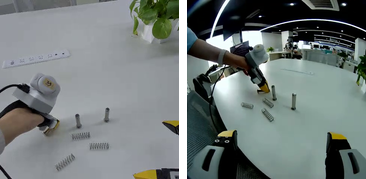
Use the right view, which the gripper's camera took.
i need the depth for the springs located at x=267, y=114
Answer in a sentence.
The z-distance from the camera to the springs located at x=267, y=114 is 22.7cm.

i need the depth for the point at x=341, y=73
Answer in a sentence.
The z-distance from the camera to the point at x=341, y=73 is 55.6cm.

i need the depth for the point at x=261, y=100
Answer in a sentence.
The z-distance from the camera to the point at x=261, y=100 is 31.1cm.

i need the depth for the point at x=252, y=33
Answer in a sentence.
The z-distance from the camera to the point at x=252, y=33 is 363.4cm.

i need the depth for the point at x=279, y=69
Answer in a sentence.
The z-distance from the camera to the point at x=279, y=69 is 68.3cm.

